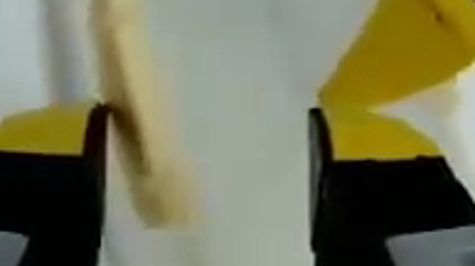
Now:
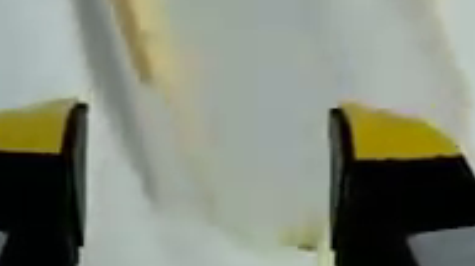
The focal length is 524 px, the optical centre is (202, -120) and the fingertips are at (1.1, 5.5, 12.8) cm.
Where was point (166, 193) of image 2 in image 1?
out of view
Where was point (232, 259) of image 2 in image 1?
out of view
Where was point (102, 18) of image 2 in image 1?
[77, 90]
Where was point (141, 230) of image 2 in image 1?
out of view
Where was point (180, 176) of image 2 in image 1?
out of view
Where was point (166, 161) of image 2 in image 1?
out of view
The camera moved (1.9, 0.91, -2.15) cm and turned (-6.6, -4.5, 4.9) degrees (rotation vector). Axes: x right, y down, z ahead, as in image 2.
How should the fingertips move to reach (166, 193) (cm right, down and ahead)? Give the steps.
In image 1: out of view, so can't triangulate
Depth by eye ≈ 17.2 cm
Right of the camera ≈ -1.4 cm
Down from the camera ≈ 11.8 cm
From the fingertips = (right, down, depth) − fingertips = (-1.4, 11.8, 17.2) − (1.1, 5.5, 12.8) = (-2.5, 6.3, 4.4) cm
Is that point where the fingertips would close? no
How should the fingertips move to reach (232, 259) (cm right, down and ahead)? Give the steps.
In image 1: out of view, so can't triangulate
Depth by eye ≈ 16.4 cm
Right of the camera ≈ 1.2 cm
Down from the camera ≈ 14.7 cm
From the fingertips = (right, down, depth) − fingertips = (1.2, 14.7, 16.4) − (1.1, 5.5, 12.8) = (0.1, 9.2, 3.6) cm
Is that point where the fingertips would close? no
